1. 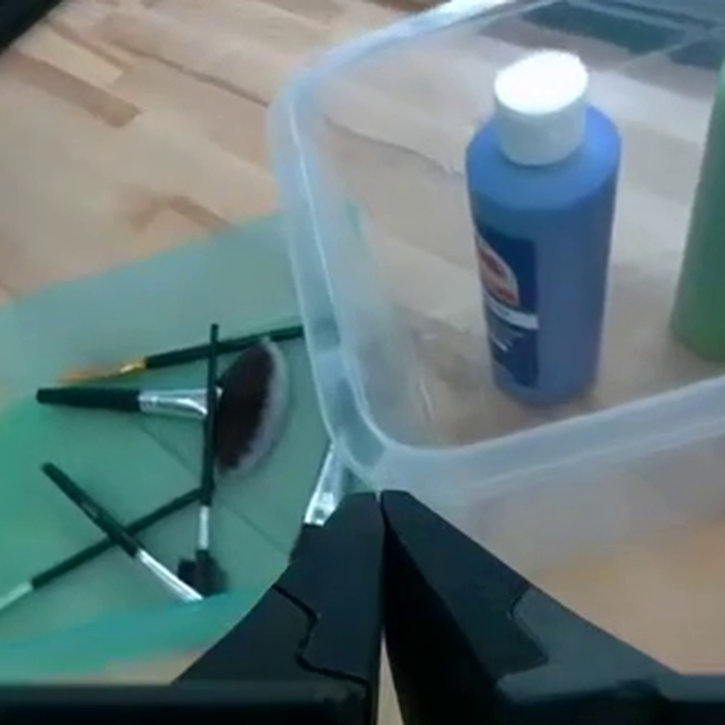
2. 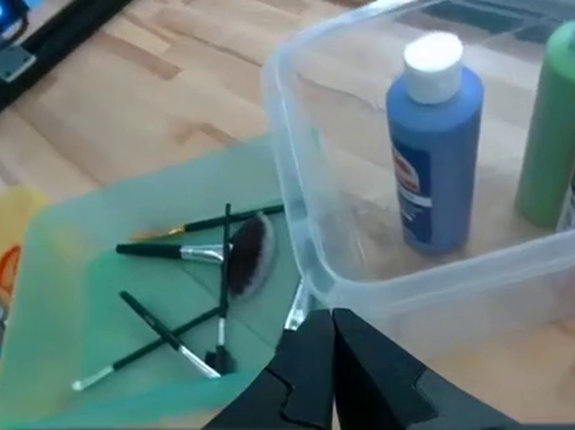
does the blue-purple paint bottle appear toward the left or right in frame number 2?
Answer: right
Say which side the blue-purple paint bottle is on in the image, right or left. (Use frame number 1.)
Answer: right
